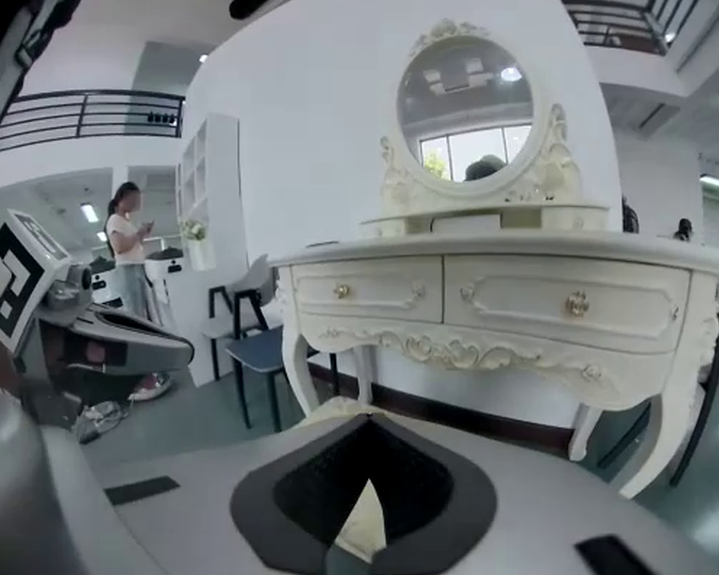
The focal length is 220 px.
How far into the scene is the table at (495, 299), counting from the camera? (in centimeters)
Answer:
Approx. 27.0 centimeters.
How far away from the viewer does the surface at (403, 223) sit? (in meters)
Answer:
Approx. 0.606 meters.
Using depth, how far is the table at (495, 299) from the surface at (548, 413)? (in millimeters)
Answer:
Approx. 655 millimeters.
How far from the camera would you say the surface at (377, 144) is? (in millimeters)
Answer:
Approx. 713 millimeters.
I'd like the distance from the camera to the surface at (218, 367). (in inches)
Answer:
Approx. 48.3 inches.
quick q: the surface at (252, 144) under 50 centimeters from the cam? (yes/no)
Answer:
No.
